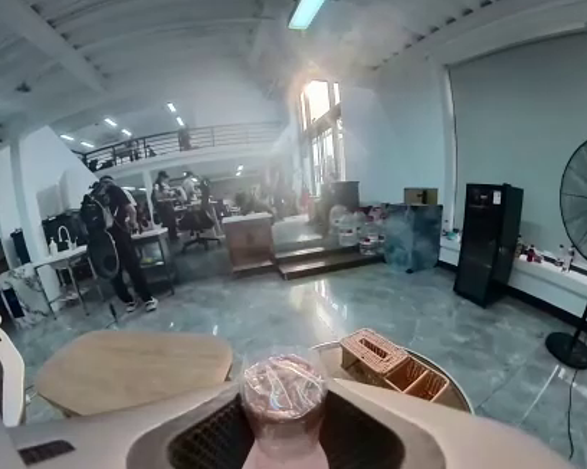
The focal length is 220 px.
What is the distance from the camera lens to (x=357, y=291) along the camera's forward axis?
223.1 cm

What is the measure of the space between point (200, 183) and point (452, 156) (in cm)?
378.1

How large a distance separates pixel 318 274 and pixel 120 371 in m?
2.43

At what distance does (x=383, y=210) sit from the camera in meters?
3.27

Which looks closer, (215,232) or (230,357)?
(230,357)

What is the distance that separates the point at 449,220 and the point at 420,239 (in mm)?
596

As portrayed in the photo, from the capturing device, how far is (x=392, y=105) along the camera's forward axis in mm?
3271

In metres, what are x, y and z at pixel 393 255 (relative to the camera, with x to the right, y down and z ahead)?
(1.394, 0.258, 2.897)

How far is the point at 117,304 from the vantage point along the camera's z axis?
2.35 meters

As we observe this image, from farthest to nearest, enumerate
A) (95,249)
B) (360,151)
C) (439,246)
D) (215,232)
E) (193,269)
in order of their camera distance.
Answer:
(360,151), (215,232), (193,269), (439,246), (95,249)

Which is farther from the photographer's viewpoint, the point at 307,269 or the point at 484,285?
the point at 307,269

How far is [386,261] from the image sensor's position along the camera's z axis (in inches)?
119.93

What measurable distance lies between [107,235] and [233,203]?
212.0 centimetres

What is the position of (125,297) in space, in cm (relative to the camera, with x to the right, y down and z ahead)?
(-210.3, 70.1, 223.2)

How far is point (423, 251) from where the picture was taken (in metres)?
2.64

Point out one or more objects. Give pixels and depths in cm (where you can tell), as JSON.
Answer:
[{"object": "black cabinet", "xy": [488, 240], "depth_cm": 160.1}, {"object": "small container", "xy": [282, 452]}]

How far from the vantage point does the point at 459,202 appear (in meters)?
2.61

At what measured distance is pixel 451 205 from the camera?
2.67 meters
